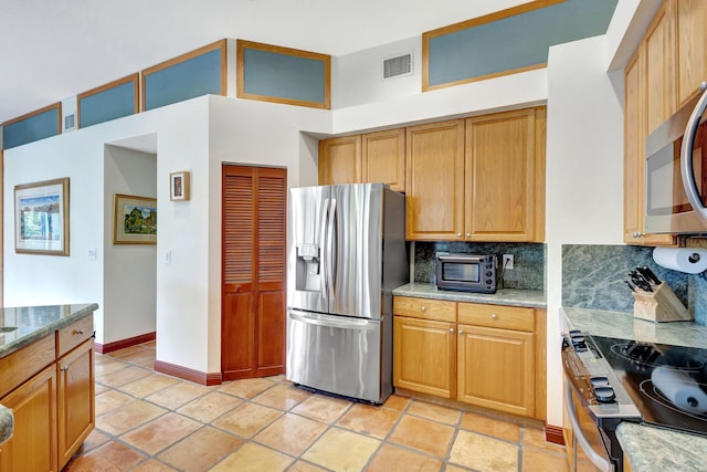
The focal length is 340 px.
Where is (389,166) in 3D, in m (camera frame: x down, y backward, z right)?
(-0.62, -3.09, 0.32)

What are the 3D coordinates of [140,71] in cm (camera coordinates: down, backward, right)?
(-175, -367, -226)

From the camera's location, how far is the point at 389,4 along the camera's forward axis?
8.64 ft

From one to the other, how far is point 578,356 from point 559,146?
4.43 feet

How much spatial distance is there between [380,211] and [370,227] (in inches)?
5.6

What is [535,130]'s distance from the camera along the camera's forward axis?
8.33ft

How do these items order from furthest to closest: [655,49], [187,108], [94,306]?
1. [187,108]
2. [94,306]
3. [655,49]

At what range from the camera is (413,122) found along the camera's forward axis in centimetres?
292

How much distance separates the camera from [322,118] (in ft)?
10.6

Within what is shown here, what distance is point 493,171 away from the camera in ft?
8.77

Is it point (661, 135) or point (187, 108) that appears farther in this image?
point (187, 108)

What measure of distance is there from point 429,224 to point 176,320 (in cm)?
246

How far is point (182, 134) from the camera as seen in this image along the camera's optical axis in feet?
10.4

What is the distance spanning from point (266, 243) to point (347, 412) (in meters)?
1.59

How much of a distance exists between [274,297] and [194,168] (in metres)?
1.37

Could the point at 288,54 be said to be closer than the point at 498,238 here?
No

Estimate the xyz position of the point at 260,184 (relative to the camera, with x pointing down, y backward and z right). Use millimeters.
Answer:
(-477, -3168, -857)

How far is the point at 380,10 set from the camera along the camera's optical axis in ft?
8.88

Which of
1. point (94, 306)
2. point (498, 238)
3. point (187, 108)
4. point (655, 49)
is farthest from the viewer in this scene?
point (187, 108)

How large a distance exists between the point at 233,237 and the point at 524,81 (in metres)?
2.64

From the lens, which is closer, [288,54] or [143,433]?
[143,433]

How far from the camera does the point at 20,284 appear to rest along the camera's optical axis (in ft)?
15.4

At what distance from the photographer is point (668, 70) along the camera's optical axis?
1387mm
